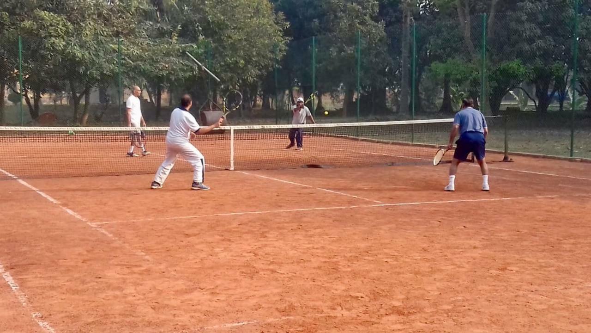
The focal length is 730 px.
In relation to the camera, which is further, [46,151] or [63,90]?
[63,90]

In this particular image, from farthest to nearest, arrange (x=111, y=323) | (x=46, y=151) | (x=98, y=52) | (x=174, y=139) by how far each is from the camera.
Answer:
(x=98, y=52)
(x=46, y=151)
(x=174, y=139)
(x=111, y=323)

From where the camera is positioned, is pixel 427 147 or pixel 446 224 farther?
pixel 427 147

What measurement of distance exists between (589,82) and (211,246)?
2323 centimetres

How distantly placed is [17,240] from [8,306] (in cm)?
242

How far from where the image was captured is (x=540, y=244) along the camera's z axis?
23.6 ft

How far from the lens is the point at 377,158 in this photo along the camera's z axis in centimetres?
1695

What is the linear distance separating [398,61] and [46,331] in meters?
28.0

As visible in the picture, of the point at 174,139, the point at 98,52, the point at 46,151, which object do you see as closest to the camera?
the point at 174,139

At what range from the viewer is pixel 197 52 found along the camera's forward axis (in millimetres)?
29516

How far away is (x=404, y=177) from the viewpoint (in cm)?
1301

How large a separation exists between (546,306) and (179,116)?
7099 mm

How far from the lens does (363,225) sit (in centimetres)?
822

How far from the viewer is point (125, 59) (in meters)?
26.5

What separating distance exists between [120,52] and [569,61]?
16184 mm

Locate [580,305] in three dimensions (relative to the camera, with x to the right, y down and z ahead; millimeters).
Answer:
(2000, 972, 5125)

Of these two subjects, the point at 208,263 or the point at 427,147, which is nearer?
the point at 208,263

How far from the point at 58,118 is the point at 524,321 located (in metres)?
24.3

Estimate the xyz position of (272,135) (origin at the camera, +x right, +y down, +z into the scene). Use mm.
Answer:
(-784, -1048, 24531)

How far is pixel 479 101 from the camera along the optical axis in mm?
24547

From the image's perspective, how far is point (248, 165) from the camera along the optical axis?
49.8 ft

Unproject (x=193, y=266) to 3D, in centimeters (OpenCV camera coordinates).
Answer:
(-88, 86, 629)

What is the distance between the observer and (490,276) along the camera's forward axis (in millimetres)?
5938
